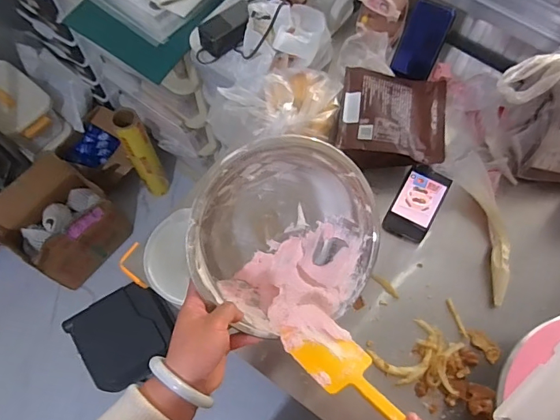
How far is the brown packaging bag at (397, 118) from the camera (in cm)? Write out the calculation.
Endpoints: (338, 118), (445, 118)
Physical size ≈ 20.1 cm
Size in the image = 445 - 338 = 107 px
Focal length ≈ 440 px
Depth = focal length * physical size / size in the image = 440 * 20.1 / 107 = 82.7 cm
